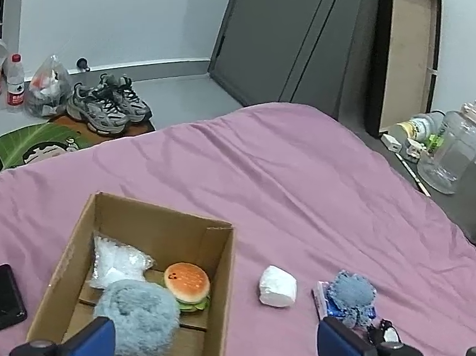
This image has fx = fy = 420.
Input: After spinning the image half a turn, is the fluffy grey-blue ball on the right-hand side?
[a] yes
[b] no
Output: [a]
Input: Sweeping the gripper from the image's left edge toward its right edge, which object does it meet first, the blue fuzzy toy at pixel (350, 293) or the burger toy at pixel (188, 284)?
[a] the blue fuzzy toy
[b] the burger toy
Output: [b]
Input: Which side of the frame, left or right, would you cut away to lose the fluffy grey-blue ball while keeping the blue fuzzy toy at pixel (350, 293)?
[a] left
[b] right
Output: [a]
